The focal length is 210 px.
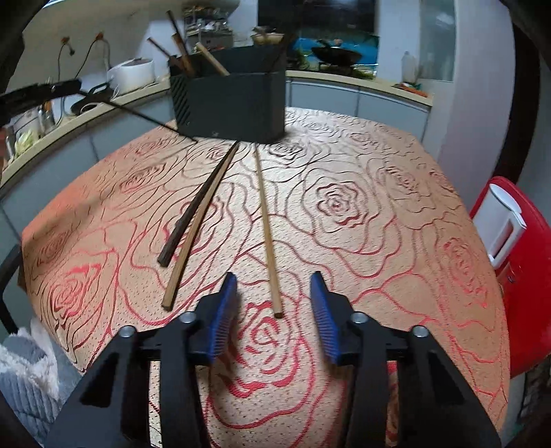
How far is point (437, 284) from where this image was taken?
0.421ft

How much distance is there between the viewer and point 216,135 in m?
0.336

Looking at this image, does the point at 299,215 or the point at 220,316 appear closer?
the point at 220,316

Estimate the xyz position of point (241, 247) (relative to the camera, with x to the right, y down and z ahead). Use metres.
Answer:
(-0.024, 0.016, 0.159)

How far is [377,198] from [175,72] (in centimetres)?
38.8

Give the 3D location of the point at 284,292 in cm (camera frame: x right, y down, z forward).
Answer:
(0.7, 4.2, 13.2)

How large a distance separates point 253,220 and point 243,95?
0.683 ft

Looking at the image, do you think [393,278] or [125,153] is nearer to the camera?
[393,278]

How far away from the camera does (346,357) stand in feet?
0.207

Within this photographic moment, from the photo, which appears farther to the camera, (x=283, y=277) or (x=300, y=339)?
(x=283, y=277)

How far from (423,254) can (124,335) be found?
213 mm

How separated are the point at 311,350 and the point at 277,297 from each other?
0.132ft

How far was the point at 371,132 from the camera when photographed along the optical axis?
391mm

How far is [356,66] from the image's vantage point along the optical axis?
1116 millimetres

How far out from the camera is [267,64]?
0.258m

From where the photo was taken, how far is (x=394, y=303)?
12.1 cm

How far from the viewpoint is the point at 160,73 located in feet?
3.041

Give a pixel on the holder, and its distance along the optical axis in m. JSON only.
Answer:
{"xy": [234, 100], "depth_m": 0.278}
